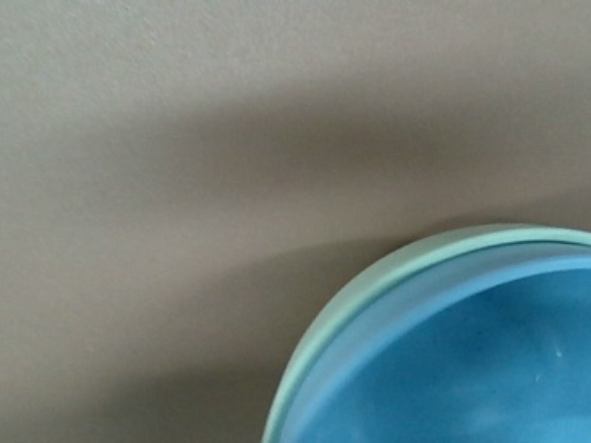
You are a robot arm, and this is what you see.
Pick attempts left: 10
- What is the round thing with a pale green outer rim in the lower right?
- It looks like a bowl, with a blue one nested inside it.
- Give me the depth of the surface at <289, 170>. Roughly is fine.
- 8 inches
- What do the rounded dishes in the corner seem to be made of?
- They seem to be made of smooth plastic.
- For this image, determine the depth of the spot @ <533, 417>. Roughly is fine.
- 8 inches
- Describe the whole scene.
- A plain greyish-beige surface fills most of the view, with soft dark shadows across it. In the lower right corner, a blue bowl-like dish sits inside a pale green one, and both are cut off by the edge of the photo.
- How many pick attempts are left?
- There are 10 pick attempts left.
